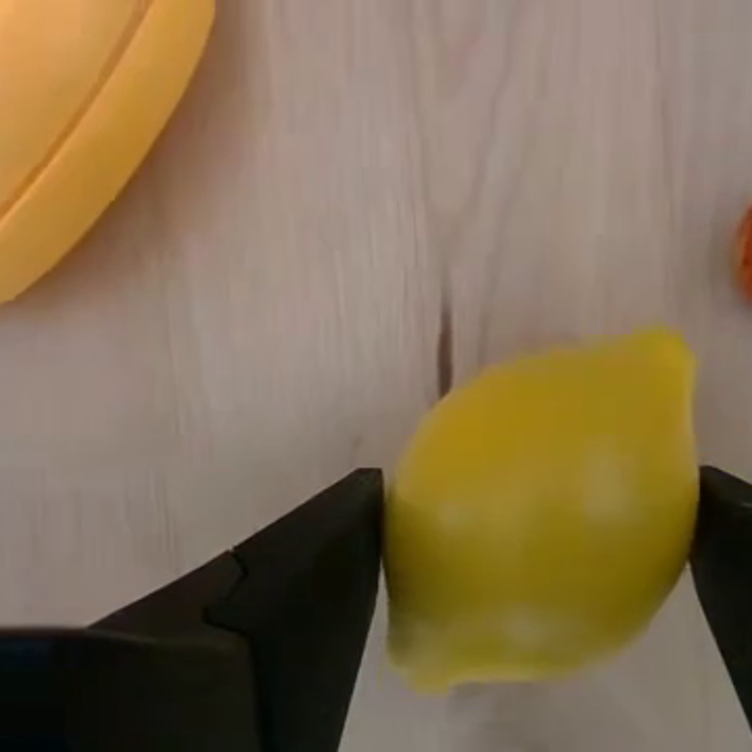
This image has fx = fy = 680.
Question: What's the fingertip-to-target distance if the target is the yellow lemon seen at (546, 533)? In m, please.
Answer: 0.023 metres

